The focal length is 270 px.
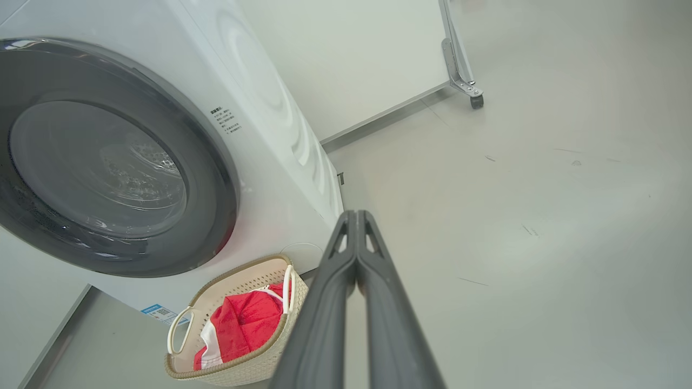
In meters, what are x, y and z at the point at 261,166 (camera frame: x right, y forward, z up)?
(-0.162, 0.510, 0.098)

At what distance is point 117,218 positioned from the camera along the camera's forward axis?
563mm

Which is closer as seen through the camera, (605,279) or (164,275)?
(605,279)

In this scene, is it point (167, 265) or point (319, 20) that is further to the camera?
point (319, 20)

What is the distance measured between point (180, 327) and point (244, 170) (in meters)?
0.40

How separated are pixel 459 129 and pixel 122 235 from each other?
1.00 m

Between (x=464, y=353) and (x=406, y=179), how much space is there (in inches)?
21.27

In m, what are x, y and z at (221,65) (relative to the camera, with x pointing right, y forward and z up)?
(-0.207, 0.434, 0.253)

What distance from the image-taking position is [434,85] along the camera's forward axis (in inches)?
40.90

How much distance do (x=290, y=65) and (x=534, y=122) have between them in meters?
0.81

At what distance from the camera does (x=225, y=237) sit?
0.54 meters

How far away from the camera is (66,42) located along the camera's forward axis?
1.080 ft

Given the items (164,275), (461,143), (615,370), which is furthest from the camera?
(461,143)

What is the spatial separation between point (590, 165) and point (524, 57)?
73.5cm

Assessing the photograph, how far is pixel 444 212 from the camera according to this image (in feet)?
2.25

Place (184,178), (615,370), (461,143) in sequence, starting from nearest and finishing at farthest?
1. (615,370)
2. (184,178)
3. (461,143)

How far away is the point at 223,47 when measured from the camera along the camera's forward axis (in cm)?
46.6

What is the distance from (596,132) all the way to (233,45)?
0.87 meters

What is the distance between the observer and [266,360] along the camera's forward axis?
1.650 ft

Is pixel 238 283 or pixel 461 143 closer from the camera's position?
pixel 238 283

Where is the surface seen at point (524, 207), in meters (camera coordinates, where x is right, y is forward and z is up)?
(0.401, 0.584, 0.022)

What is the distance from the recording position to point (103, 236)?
545 millimetres

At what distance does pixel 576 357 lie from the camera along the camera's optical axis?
37.6cm
